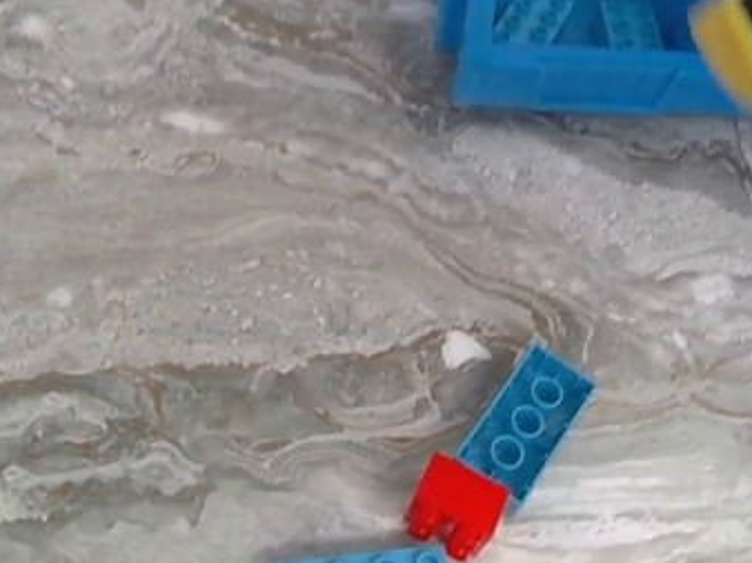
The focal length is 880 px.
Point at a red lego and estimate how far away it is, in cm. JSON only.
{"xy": [459, 504], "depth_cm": 32.4}
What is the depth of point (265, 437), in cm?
35.8
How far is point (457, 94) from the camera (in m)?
0.45
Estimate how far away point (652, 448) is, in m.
0.37
